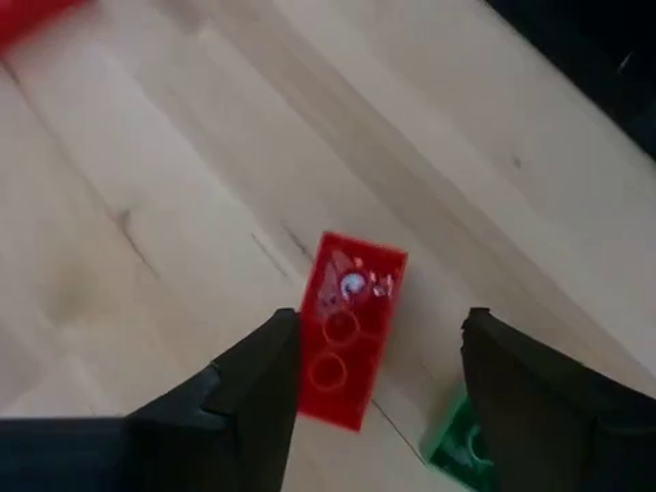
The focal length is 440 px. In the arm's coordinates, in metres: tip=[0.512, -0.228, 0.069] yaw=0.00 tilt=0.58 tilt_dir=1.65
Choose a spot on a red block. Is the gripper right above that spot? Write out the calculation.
Red block: pixel (349, 328)
Going straight down, the gripper lands at: (379, 334)
Offset right in the image ~ -0.011 m
Offset up in the image ~ 0.003 m
Image right, in the arm's axes = (cos(yaw), sin(yaw)) = (cos(0.00), sin(0.00)) = (1.000, 0.000)
Image up, in the arm's axes = (-sin(yaw), cos(yaw)) = (0.000, 1.000)
Move = offset right * image right + offset up * image up = -0.011 * (1.000, 0.000) + 0.003 * (0.000, 1.000) = (-0.011, 0.003) m
New position = tip + move = (0.512, -0.228) + (-0.011, 0.003) = (0.501, -0.225) m
Distance to move = sqrt((-0.011)**2 + 0.003**2) = 0.011 m
Lined up (within 0.02 m)? 0.011 < 0.02, so yes
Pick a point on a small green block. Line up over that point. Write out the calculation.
Small green block: pixel (461, 440)
Going straight down, the gripper lands at: (379, 334)
Offset right in the image ~ 0.030 m
Offset up in the image ~ -0.039 m
Image right, in the arm's axes = (cos(yaw), sin(yaw)) = (cos(0.00), sin(0.00)) = (1.000, 0.000)
Image up, in the arm's axes = (-sin(yaw), cos(yaw)) = (0.000, 1.000)
Move = offset right * image right + offset up * image up = 0.030 * (1.000, 0.000) + (-0.039) * (0.000, 1.000) = (0.030, -0.039) m
New position = tip + move = (0.512, -0.228) + (0.030, -0.039) = (0.542, -0.267) m
Distance to move = sqrt(0.030**2 + (-0.039)**2) = 0.049 m
Lined up already (within 0.02 m)? 0.049 >= 0.02, so no
